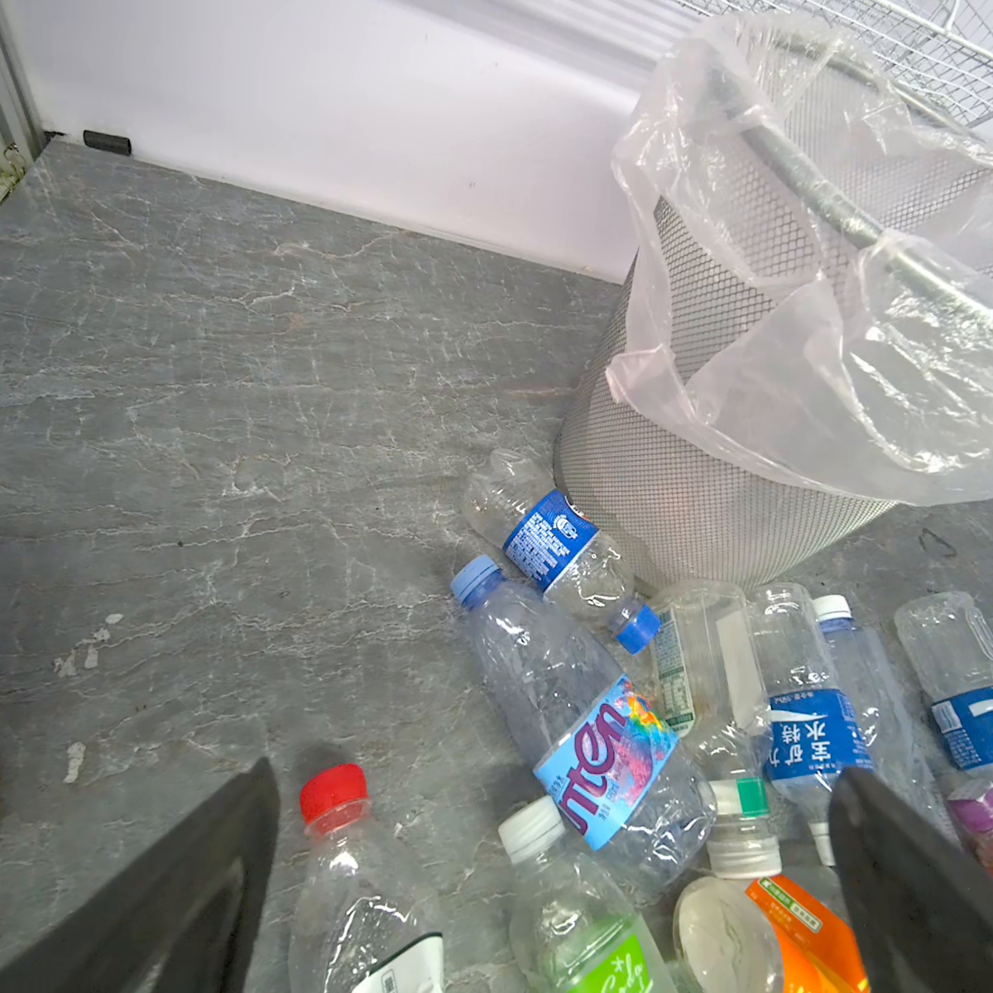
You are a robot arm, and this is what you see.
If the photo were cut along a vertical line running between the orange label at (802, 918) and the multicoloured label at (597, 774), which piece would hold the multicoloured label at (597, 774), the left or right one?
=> left
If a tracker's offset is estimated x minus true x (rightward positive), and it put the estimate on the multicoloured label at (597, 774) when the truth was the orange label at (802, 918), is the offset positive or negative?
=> negative
